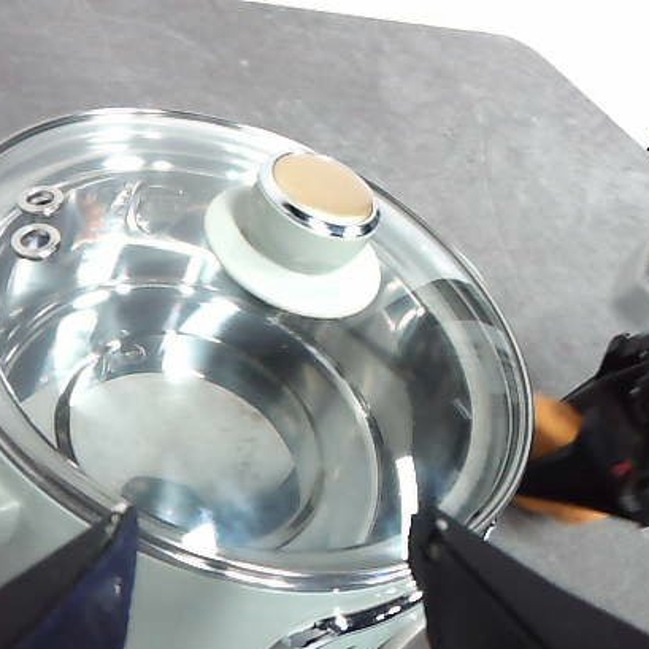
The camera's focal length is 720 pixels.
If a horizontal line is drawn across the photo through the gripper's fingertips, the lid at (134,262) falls above it.
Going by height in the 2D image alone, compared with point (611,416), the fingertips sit lower.
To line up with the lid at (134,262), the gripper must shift left.
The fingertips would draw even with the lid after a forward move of 22.5 centimeters.
